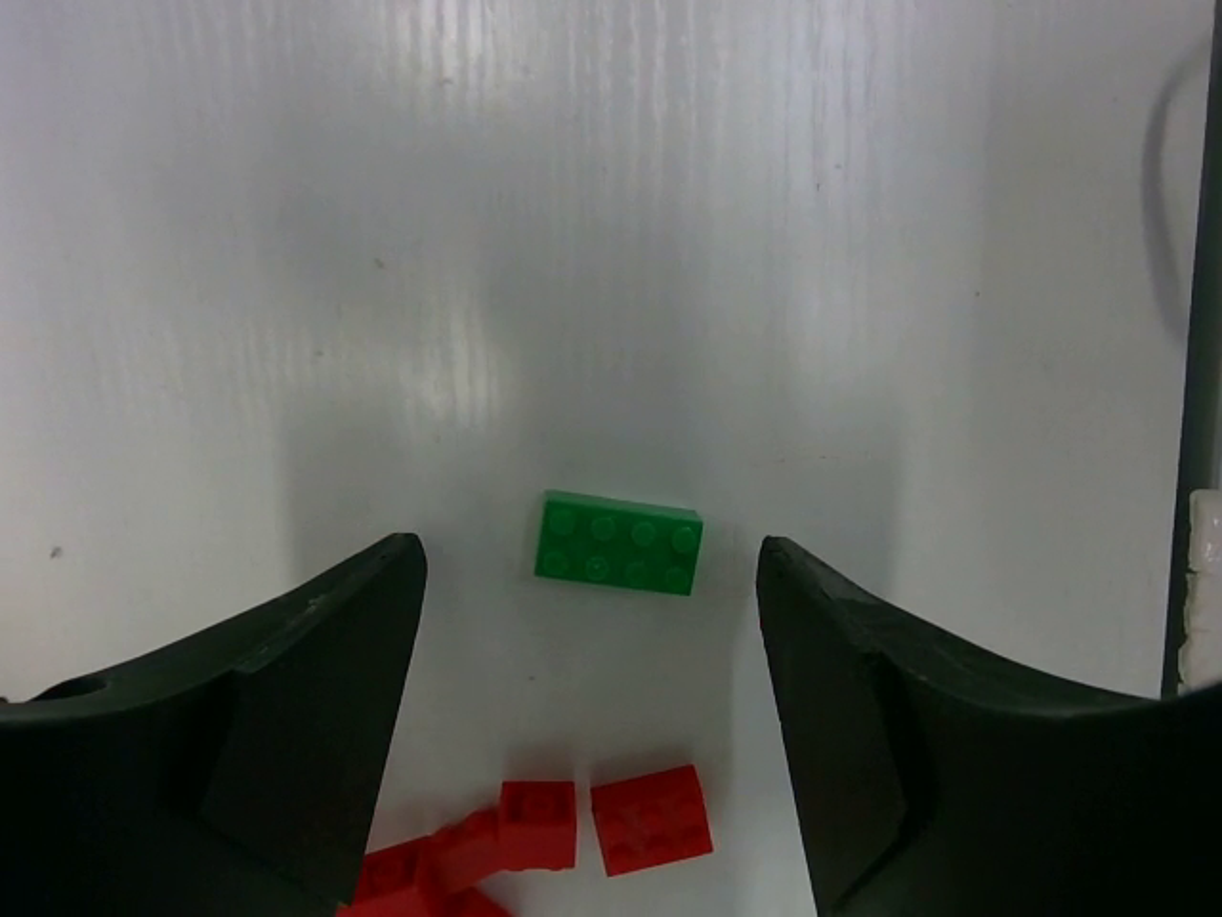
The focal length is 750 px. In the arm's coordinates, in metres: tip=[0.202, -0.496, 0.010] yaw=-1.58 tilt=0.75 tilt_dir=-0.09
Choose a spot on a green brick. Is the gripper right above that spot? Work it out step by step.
Green brick: at (596, 539)
Where the gripper would land: (586, 550)
Gap right in the image ≈ 0.001 m
Gap up in the image ≈ 0.004 m
Image right, in the arm's axes = (cos(yaw), sin(yaw)) = (cos(-1.58), sin(-1.58)) = (-0.009, -1.000)
Image up, in the arm's axes = (-sin(yaw), cos(yaw)) = (1.000, -0.009)
Move = gap right × image right + gap up × image up = 0.001 × (-0.009, -1.000) + 0.004 × (1.000, -0.009) = (0.004, -0.001) m
New position = tip + move = (0.202, -0.496) + (0.004, -0.001) = (0.206, -0.497) m
Distance to move = √(0.004² + (-0.001)²) = 0.004 m
Lined up (within 0.02 m)? 0.004 < 0.02, so yes
